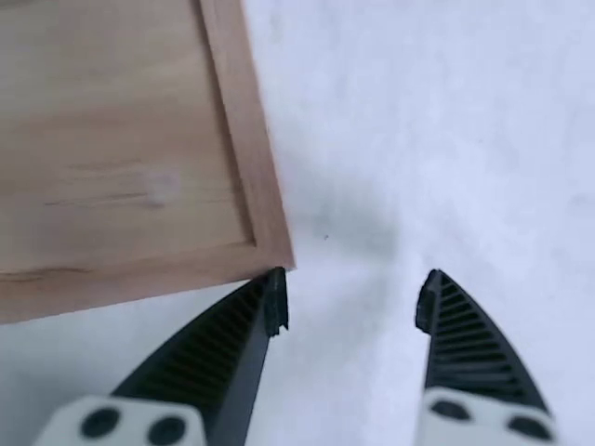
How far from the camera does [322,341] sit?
0.509 ft

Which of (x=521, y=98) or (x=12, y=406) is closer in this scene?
(x=521, y=98)

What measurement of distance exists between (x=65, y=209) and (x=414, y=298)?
12.0 cm

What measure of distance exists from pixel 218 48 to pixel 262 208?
4.8cm

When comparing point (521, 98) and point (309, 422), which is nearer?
point (521, 98)

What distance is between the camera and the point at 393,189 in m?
0.14

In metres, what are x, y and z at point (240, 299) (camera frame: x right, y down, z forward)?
(-0.018, 0.021, 0.114)

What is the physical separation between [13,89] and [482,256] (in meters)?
0.16

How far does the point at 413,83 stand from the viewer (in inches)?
5.00

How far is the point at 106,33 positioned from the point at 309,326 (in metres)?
0.11

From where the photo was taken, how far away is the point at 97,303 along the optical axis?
143mm

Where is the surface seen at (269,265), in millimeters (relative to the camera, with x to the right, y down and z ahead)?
(-13, 14, 140)

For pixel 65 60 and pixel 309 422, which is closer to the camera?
pixel 65 60

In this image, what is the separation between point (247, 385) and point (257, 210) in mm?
55

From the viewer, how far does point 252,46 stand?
122 millimetres

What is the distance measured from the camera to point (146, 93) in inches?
4.80

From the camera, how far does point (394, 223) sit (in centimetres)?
14.1

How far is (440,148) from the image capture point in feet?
0.44

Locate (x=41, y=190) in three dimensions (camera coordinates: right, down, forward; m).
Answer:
(-0.083, -0.010, 0.131)

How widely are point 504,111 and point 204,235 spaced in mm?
102

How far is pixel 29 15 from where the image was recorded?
0.383 feet
